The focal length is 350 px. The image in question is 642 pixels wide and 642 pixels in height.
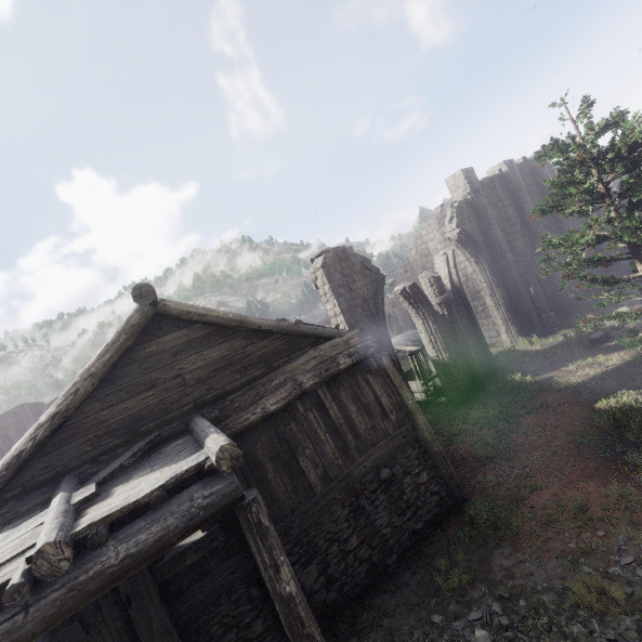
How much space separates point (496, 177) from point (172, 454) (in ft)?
85.7

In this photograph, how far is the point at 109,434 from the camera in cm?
663

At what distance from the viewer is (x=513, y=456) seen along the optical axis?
1043 cm

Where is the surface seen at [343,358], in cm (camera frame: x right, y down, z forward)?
(58, 96, 880)

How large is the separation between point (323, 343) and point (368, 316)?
5.06m

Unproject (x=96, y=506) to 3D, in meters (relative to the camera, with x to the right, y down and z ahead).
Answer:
(-3.31, 2.74, 5.19)

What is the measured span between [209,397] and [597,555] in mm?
7986

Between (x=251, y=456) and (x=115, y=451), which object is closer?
(x=115, y=451)

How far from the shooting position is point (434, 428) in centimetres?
1474

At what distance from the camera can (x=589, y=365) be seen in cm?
1439

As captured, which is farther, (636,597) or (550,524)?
(550,524)

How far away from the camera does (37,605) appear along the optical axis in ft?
13.4

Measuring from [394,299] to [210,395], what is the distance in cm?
2518

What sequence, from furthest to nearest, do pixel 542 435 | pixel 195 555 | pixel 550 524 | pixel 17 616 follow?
pixel 542 435, pixel 550 524, pixel 195 555, pixel 17 616

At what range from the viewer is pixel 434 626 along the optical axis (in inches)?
250

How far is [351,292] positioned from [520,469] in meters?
7.68

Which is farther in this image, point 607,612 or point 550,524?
point 550,524

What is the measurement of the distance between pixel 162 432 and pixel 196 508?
243 cm

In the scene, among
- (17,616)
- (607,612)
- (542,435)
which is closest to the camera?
(17,616)

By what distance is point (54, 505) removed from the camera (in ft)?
17.3

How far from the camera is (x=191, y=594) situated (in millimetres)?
6462

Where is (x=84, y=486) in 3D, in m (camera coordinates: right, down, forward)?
(-3.79, 2.67, 5.64)

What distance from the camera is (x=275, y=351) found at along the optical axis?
828cm
